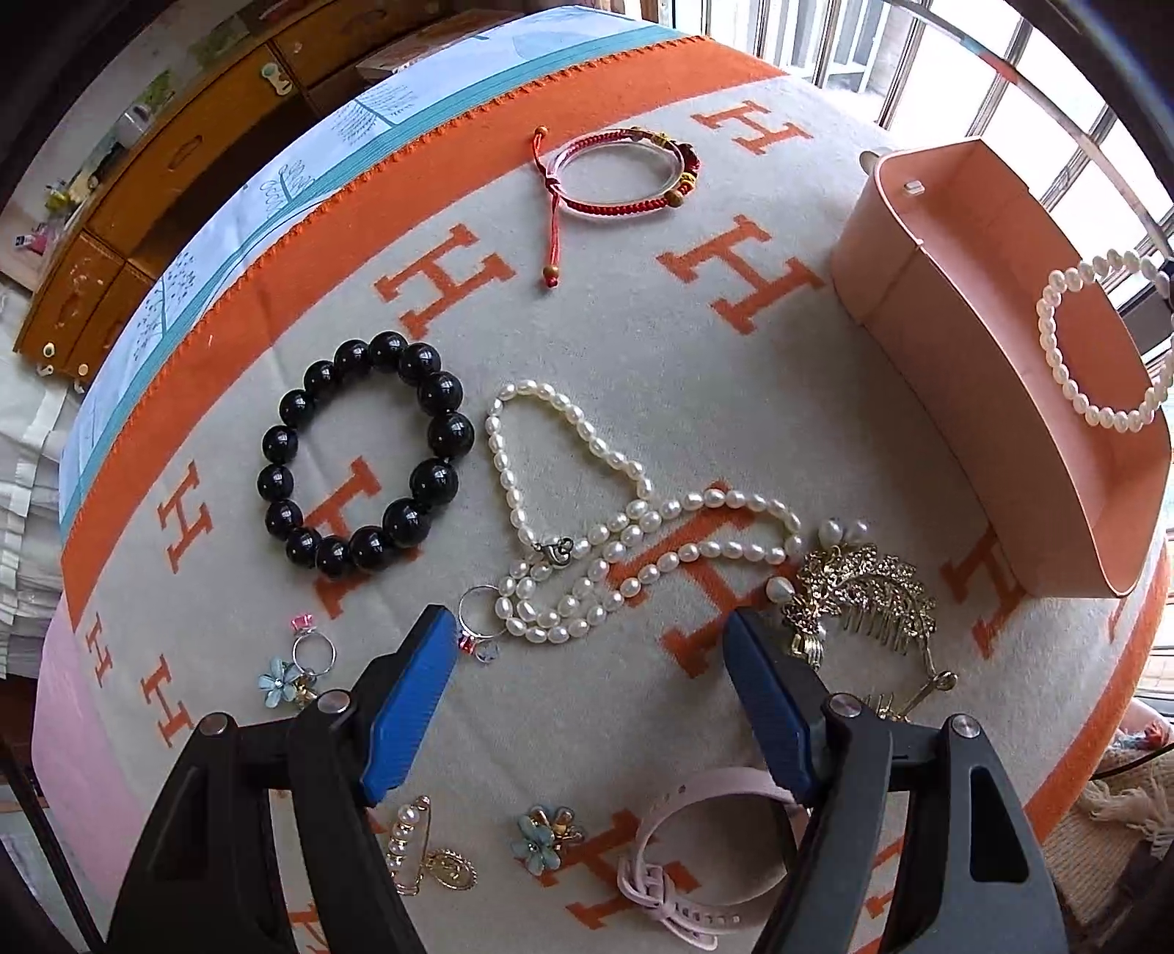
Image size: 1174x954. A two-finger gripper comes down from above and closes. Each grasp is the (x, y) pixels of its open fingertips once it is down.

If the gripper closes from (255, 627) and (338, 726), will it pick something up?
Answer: Yes

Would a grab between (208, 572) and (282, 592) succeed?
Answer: No

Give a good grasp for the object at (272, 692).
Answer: [[244, 639], [349, 721]]

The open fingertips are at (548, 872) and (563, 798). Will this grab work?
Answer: Yes

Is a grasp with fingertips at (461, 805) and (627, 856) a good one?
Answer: No

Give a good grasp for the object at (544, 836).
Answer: [[507, 874], [583, 786]]

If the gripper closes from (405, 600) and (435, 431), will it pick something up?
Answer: No

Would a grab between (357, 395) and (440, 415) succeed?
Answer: No

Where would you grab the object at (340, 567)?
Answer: [[393, 467], [488, 509]]

